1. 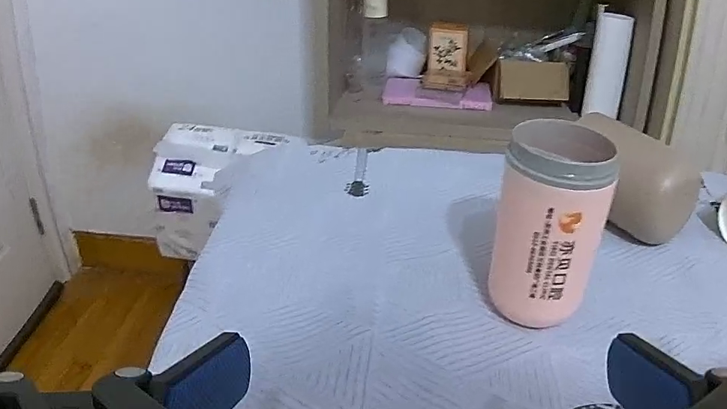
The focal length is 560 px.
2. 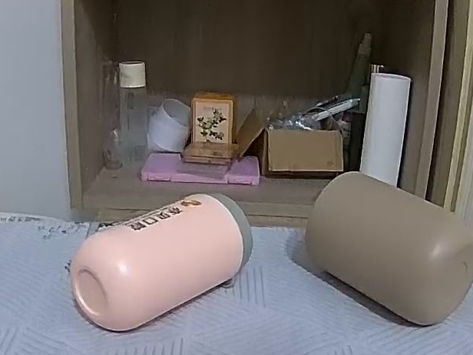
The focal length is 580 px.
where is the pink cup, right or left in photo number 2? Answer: left
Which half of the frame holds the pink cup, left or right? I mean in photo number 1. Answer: right
